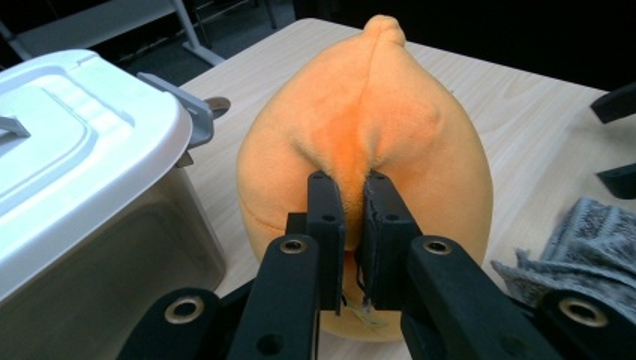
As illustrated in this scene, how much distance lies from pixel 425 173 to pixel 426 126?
0.050 ft

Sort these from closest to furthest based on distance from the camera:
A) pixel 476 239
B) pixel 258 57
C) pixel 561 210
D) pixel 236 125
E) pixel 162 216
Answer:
1. pixel 476 239
2. pixel 162 216
3. pixel 561 210
4. pixel 236 125
5. pixel 258 57

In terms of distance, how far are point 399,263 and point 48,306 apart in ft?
0.501

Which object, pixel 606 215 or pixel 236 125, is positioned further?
pixel 236 125

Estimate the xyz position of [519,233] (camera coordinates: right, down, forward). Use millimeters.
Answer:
(145, 38, 233)

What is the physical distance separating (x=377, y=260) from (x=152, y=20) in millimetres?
2406

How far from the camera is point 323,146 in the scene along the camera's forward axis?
10.2 cm

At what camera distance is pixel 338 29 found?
1.608 feet

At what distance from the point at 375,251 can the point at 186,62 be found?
2.115 meters

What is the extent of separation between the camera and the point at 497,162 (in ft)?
0.917

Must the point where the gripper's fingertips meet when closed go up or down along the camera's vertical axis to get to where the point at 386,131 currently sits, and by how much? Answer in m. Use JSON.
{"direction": "up", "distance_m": 0.023}

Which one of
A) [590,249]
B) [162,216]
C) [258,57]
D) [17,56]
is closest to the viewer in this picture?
[162,216]

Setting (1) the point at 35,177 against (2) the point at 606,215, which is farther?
(2) the point at 606,215

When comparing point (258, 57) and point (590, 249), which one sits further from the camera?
point (258, 57)

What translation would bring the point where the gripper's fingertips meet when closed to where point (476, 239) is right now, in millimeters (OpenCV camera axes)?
(53, 16, 15)

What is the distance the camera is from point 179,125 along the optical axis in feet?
0.484

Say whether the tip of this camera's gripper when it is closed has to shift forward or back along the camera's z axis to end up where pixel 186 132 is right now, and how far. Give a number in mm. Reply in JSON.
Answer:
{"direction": "forward", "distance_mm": 37}

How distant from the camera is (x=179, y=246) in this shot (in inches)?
7.47

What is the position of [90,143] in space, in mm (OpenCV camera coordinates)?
(-104, -17, 148)

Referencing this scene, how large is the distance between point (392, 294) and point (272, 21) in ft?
7.964

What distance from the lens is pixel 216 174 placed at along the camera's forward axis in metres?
0.312

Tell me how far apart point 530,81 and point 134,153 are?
385 millimetres

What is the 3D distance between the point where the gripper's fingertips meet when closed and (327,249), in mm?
37

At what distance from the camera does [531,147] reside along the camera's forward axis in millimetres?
285

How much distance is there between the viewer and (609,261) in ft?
0.599

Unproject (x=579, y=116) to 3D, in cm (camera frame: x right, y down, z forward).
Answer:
(24.6, -6.0, 30.4)

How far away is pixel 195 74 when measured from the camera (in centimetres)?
179.7
